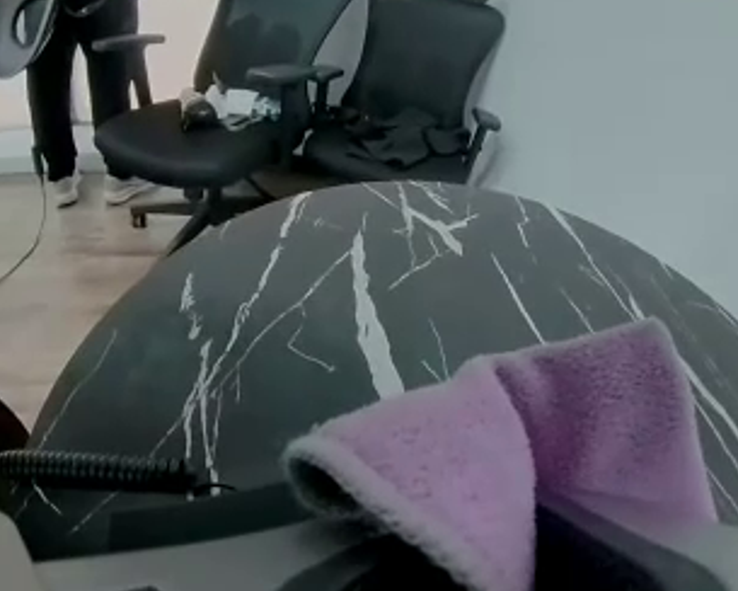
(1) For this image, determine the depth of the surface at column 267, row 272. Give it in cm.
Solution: 30.0 centimeters
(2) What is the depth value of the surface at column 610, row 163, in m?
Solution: 0.681 meters
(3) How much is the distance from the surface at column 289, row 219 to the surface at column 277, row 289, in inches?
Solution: 3.6 inches
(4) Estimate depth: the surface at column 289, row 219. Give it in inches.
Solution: 14.0 inches
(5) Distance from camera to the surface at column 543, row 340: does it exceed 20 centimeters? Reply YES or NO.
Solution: YES
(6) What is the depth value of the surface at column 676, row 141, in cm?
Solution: 50.9 centimeters
